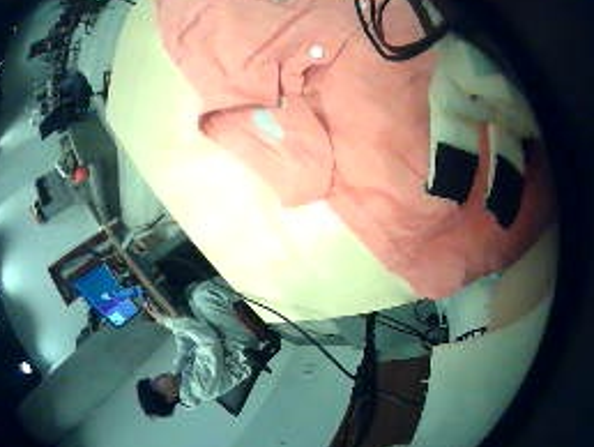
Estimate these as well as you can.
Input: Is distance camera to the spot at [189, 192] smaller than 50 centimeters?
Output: yep
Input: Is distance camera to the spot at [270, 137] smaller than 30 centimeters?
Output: yep
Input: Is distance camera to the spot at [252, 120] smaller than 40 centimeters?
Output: yep
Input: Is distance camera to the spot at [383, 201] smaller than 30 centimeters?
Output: yep
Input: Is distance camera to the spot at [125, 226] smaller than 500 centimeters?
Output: yep
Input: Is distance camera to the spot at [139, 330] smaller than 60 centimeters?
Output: nope
